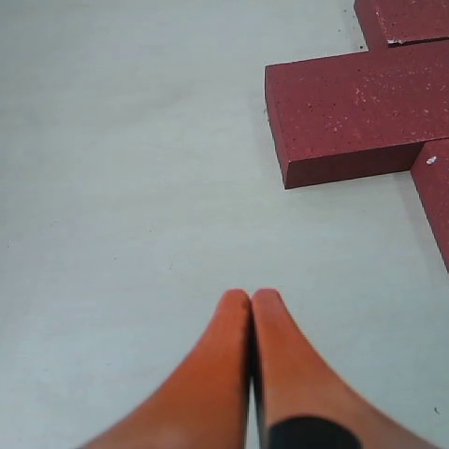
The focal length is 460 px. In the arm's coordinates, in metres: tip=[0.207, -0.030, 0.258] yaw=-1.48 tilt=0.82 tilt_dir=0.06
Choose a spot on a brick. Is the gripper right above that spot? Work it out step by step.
Brick: pixel (354, 116)
Where the gripper would land: (236, 396)
Gap right in the image ~ 0.106 m
Gap up in the image ~ 0.237 m
Image right, in the arm's axes = (cos(yaw), sin(yaw)) = (cos(-1.48), sin(-1.48)) = (0.091, -0.996)
Image up, in the arm's axes = (-sin(yaw), cos(yaw)) = (0.996, 0.091)
Move = gap right * image right + gap up * image up = 0.106 * (0.091, -0.996) + 0.237 * (0.996, 0.091) = (0.246, -0.084) m
New position = tip + move = (0.207, -0.030) + (0.246, -0.084) = (0.453, -0.114) m
Distance to move = sqrt(0.246**2 + (-0.084)**2) = 0.260 m
Lined up (within 0.02 m)? 0.260 >= 0.02, so no
